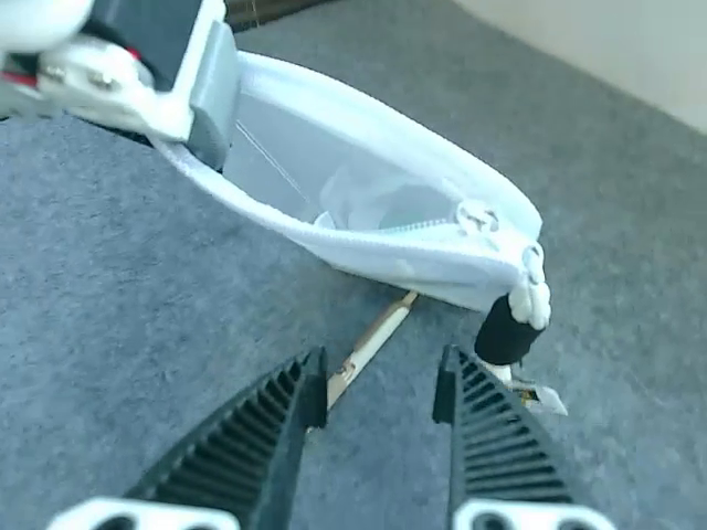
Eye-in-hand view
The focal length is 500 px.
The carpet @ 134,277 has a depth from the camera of 35.4 centimetres.
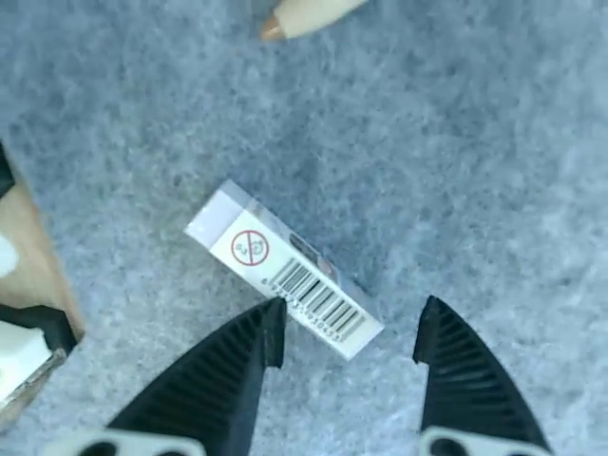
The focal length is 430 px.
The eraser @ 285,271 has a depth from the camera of 11.4 centimetres.
